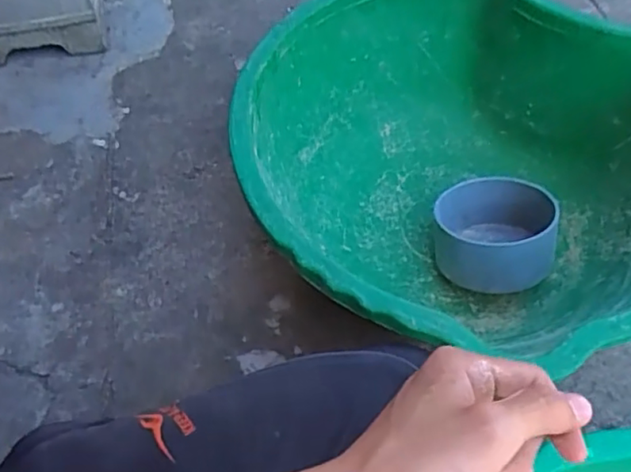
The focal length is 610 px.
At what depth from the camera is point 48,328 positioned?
657mm

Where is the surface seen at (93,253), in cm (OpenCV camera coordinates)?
(-26.9, 2.2, 71.3)

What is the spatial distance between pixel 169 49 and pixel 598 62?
587 mm

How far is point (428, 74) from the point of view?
2.544 feet

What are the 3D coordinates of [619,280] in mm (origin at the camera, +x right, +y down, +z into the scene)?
(297, 45, 625)

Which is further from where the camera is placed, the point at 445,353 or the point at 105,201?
the point at 105,201

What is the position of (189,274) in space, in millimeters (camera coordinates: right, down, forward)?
(-148, 45, 696)

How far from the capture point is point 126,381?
2.043ft

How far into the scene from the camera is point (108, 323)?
2.155ft

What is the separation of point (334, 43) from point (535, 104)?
0.24 metres

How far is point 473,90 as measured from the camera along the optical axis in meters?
0.78

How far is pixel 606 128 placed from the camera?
2.277ft

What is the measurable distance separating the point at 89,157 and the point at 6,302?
0.737ft

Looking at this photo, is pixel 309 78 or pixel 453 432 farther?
pixel 309 78

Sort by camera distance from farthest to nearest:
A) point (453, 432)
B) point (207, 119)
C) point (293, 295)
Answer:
1. point (207, 119)
2. point (293, 295)
3. point (453, 432)

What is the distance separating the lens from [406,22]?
72.8 cm

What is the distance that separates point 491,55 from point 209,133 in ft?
1.21

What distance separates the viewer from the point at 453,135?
0.80 m

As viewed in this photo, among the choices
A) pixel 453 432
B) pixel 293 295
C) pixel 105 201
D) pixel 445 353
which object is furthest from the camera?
pixel 105 201

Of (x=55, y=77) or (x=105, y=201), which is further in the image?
(x=55, y=77)

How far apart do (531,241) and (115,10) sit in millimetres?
786

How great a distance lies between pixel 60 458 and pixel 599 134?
630mm

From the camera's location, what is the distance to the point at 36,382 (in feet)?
2.03
